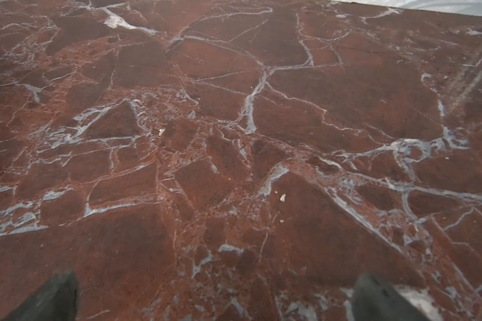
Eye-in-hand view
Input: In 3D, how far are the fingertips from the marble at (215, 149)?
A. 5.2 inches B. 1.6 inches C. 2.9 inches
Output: A.
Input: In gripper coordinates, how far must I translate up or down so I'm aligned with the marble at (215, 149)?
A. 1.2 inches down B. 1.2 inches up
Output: A.
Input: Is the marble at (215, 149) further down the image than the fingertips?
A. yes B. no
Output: B.
